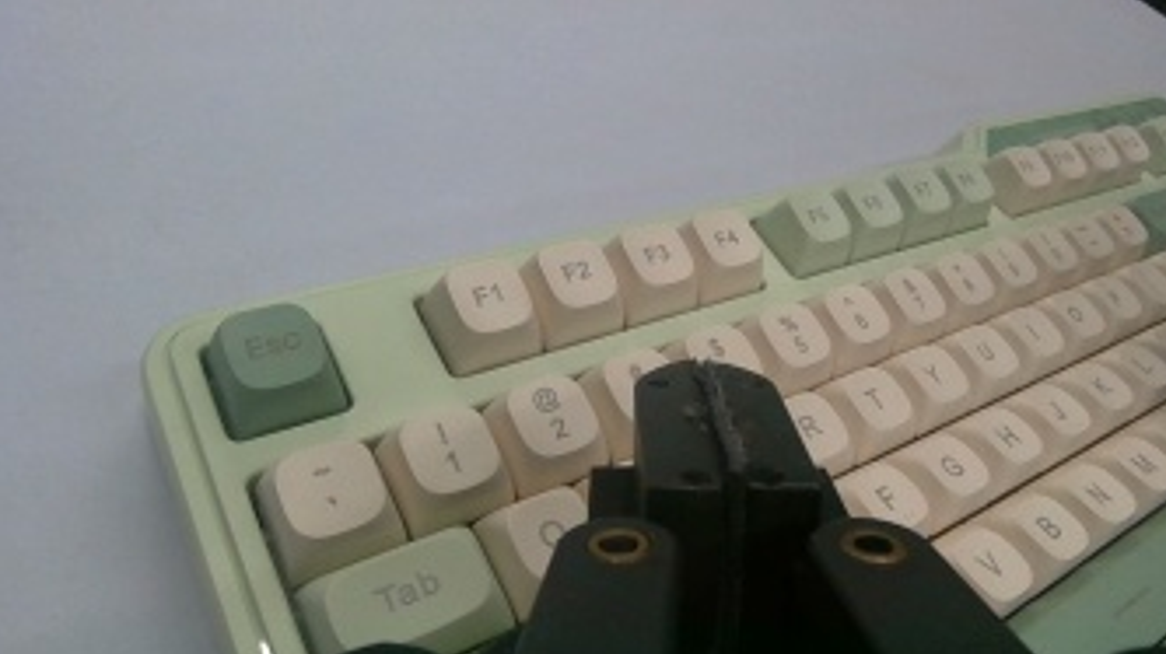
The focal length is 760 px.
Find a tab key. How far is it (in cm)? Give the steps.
Position in the image: (404, 596)
Endpoints: (313, 642), (491, 578)
Size in the image = sqrt((491 - 313)^2 + (642 - 578)^2) = 189 px
Actual size: about 2.5 cm
Distance = focal length * actual size / size in the image = 760 * 2.5 / 189 = 10.1 cm
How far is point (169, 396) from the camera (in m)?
0.122
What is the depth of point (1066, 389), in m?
0.175
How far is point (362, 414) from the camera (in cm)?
12.8
